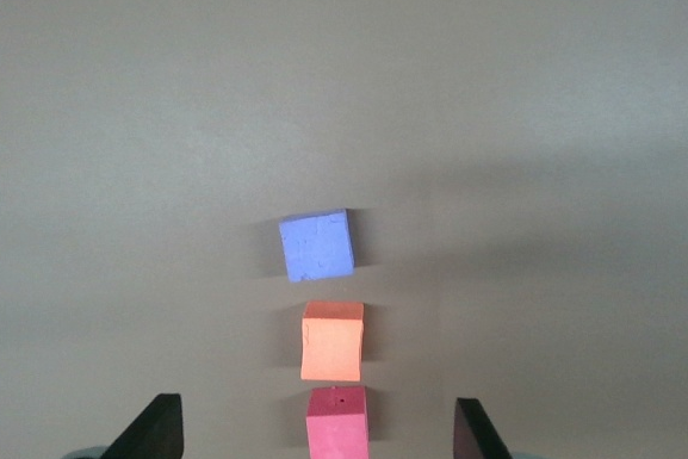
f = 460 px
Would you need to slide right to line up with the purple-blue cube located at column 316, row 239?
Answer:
no
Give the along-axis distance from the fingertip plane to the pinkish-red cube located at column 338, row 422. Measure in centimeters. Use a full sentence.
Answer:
The gripper's remaining advance to be level with the pinkish-red cube located at column 338, row 422 is 29.1 centimeters.
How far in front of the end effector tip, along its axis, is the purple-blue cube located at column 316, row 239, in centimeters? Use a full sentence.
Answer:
Ignoring sideways offset, the purple-blue cube located at column 316, row 239 is ahead of the fingertips along the tool axis by 27.3 centimeters.
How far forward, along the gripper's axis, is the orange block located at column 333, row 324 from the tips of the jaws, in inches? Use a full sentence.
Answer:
The remaining forward travel before the fingers are even with the orange block located at column 333, row 324 is 11.1 inches.
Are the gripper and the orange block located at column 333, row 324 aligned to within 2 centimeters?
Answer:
no
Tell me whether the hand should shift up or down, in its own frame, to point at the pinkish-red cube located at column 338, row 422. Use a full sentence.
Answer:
For pointing at the pinkish-red cube located at column 338, row 422, the required vertical shift in the tool frame is down.
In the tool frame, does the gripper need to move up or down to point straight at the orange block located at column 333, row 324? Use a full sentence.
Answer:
In the tool frame, the vertical direction toward the orange block located at column 333, row 324 is down.
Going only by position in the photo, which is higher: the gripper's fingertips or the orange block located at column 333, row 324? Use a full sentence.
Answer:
The orange block located at column 333, row 324 is higher in the photo.
